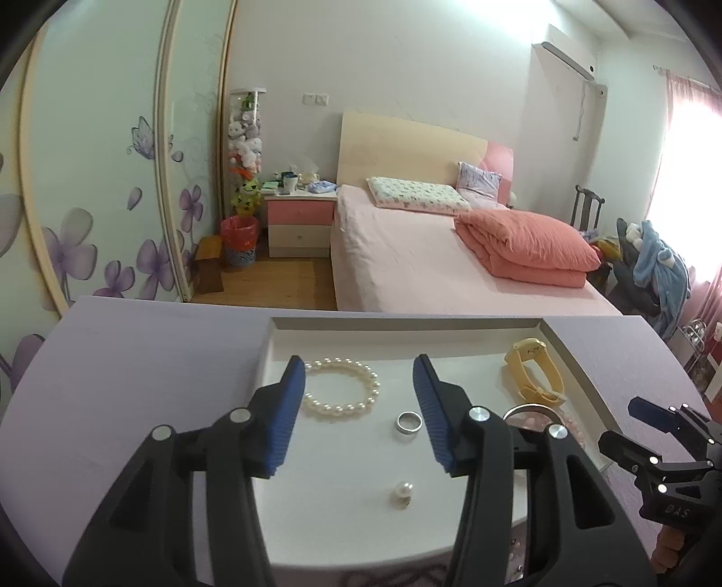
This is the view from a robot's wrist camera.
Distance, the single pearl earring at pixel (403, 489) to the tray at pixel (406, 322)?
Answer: 16.3 centimetres.
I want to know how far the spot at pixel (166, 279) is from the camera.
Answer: 116.0 centimetres.
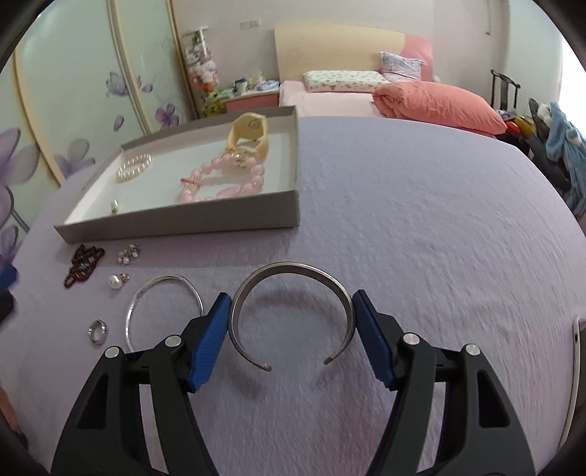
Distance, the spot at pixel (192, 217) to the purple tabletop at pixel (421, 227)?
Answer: 18.4 centimetres.
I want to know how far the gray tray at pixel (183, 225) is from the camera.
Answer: 17.1 centimetres.
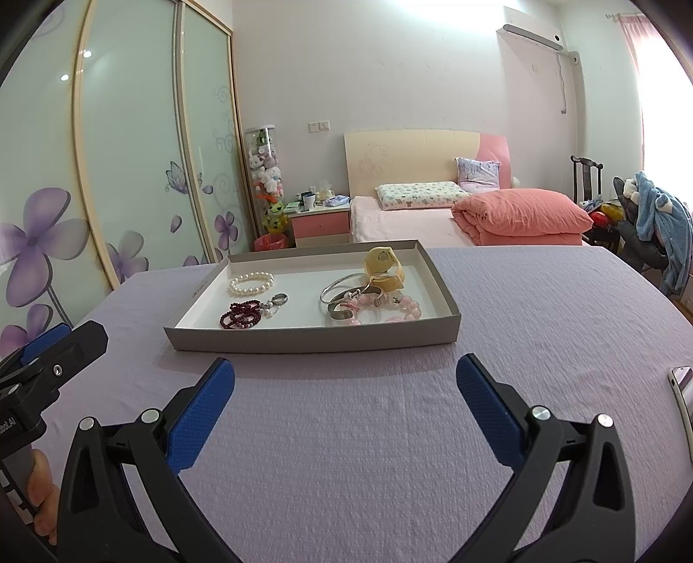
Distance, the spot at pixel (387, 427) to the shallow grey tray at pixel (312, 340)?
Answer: 10.9 centimetres.
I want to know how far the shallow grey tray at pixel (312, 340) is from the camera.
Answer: 25.0 centimetres.
